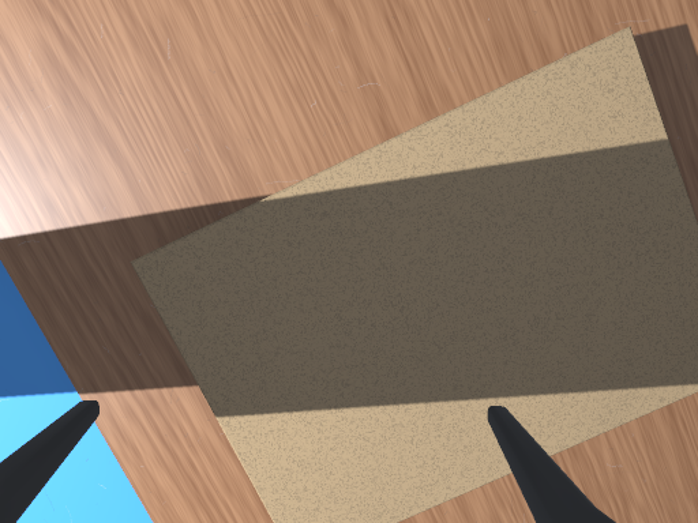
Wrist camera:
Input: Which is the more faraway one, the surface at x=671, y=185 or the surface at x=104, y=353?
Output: The surface at x=104, y=353, it's more distant.
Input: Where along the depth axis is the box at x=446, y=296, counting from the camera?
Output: Around 23.0 centimeters.
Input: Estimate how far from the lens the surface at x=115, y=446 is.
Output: Somewhere near 27.7 centimeters.
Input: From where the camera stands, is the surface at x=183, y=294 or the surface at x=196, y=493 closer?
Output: Pretty sure it's the surface at x=183, y=294.
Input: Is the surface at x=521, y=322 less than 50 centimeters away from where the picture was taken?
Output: Yes
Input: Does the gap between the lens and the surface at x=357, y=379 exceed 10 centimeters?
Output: Yes
